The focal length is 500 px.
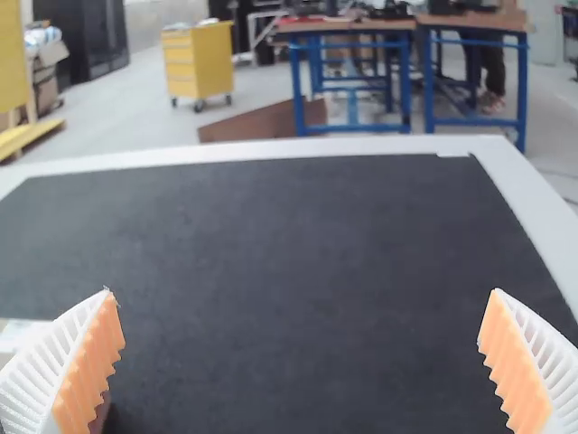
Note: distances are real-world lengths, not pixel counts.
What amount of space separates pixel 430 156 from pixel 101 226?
637mm

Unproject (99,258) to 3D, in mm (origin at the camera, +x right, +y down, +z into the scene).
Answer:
(-282, 43, 667)

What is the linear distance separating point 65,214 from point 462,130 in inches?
128.97

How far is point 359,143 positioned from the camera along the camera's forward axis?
107.3 cm

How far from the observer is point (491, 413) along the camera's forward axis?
35.8cm

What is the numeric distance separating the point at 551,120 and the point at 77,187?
4402 millimetres

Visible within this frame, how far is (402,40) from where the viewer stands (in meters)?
2.875

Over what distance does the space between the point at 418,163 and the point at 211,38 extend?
163.62 inches

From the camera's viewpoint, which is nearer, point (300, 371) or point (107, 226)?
point (300, 371)

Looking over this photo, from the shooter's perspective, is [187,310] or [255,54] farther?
[255,54]

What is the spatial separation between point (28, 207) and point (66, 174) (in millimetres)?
193

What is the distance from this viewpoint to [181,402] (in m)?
0.405

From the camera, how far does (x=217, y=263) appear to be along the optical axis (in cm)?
63.1

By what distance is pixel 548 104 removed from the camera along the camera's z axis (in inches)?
183.34

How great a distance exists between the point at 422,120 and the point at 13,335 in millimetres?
3774

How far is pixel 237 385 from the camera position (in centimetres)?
42.5

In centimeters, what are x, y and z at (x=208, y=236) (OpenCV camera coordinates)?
(-12.5, 1.2, 70.6)

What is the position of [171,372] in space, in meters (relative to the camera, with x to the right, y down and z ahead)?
(-0.118, 0.137, 0.444)

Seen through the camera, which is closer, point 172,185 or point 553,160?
point 172,185

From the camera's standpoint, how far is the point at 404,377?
0.416 metres

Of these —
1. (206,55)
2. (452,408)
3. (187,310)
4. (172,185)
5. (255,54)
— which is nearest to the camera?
(452,408)

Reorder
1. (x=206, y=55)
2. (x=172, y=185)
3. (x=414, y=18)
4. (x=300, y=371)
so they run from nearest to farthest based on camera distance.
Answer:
(x=300, y=371) < (x=172, y=185) < (x=414, y=18) < (x=206, y=55)

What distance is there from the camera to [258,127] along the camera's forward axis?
3.277 meters
